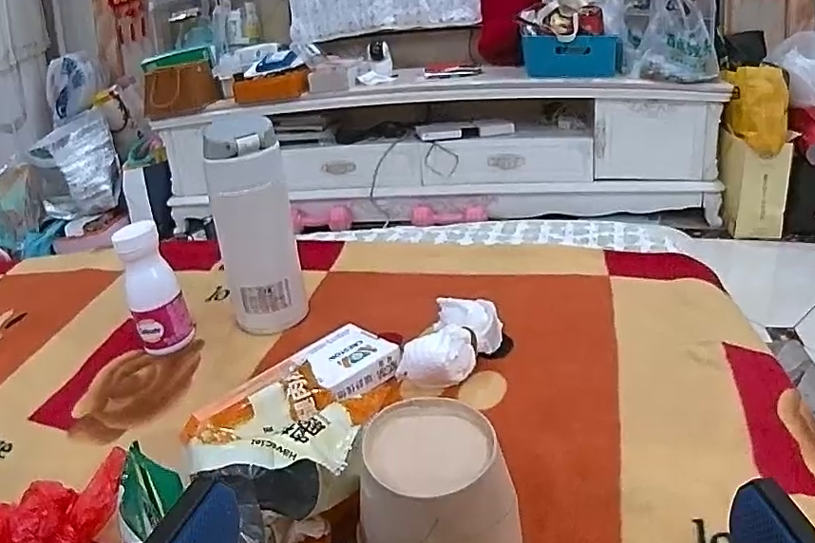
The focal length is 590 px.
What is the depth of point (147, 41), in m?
2.016
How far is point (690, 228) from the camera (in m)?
1.837
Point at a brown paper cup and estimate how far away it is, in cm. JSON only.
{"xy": [441, 533], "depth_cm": 21.4}
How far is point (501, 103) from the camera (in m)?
1.921
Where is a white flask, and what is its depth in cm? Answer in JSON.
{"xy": [240, 151], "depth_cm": 39.2}
